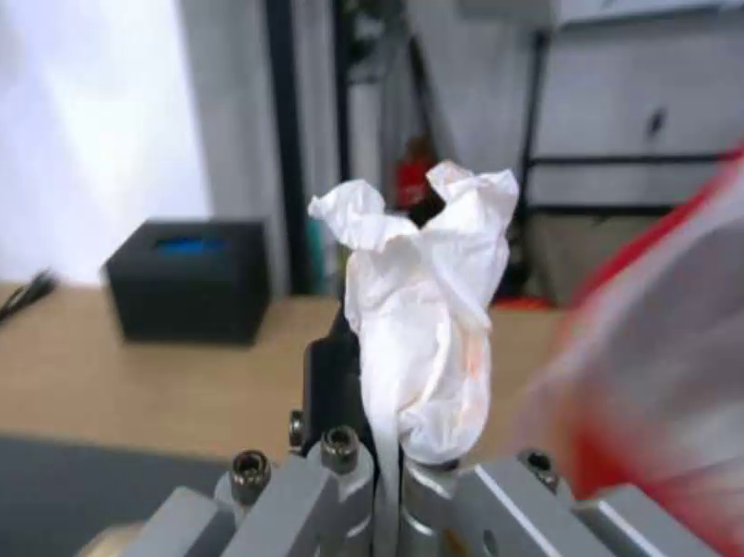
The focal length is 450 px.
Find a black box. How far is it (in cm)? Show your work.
Location: (189, 280)
Edges: (107, 282), (269, 282)
Apparent span = 269 - 107 = 162 px
Physical span ≈ 22.3 cm
Distance = focal length × physical span / apparent span = 450 × 22.3 / 162 = 61.9 cm
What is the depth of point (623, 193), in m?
2.89
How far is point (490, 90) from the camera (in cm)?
280.2
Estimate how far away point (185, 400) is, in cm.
56.6
